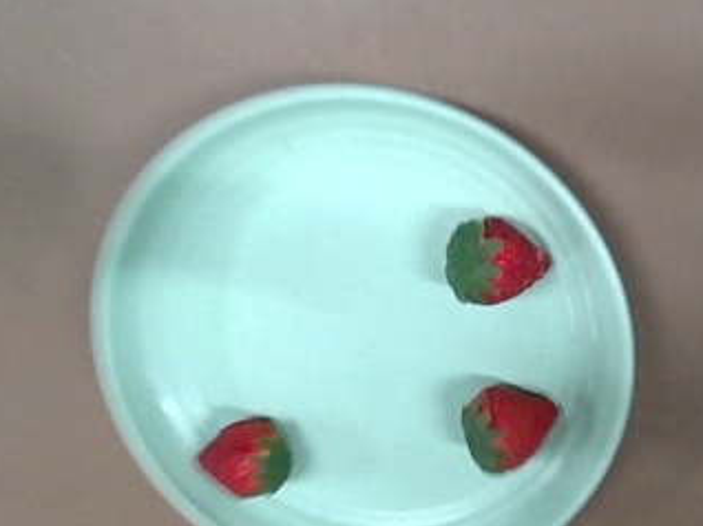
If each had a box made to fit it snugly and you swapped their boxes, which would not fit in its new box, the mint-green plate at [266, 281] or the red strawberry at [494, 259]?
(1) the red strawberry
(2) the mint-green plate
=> 2
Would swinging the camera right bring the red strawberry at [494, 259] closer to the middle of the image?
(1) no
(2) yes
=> 2
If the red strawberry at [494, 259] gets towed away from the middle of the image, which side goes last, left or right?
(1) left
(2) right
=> 1
